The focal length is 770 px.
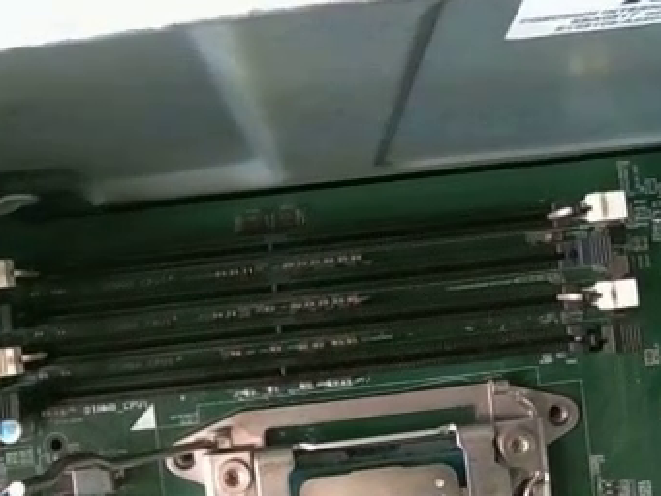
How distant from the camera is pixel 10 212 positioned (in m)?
0.19

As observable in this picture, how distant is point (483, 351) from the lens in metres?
0.19

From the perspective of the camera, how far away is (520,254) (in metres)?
0.19

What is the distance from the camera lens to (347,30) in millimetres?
85

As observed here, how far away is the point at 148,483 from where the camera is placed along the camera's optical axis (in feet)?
0.62

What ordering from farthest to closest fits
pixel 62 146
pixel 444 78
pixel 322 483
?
pixel 322 483
pixel 62 146
pixel 444 78

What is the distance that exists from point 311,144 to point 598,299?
79 millimetres

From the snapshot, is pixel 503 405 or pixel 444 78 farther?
pixel 503 405

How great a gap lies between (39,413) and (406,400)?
0.09 m

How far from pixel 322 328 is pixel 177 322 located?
0.04 meters

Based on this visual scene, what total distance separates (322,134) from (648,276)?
0.335ft

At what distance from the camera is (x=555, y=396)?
0.19m

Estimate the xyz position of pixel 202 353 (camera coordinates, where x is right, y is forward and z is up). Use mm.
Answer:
(-32, 191, -26)

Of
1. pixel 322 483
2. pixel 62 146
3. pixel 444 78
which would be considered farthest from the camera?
pixel 322 483

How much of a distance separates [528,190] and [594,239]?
0.02 metres

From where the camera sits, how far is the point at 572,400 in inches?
7.51

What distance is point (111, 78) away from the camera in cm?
11.2

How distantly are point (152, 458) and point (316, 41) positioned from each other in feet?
0.43

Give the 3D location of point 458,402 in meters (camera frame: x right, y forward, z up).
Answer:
(0.032, 0.189, -0.038)

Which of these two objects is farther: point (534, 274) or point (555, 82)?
point (534, 274)

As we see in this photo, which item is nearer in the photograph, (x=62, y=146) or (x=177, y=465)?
(x=62, y=146)

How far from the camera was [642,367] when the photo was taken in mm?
191

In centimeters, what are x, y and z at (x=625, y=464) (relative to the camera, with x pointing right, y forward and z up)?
(7.4, 19.0, -5.4)
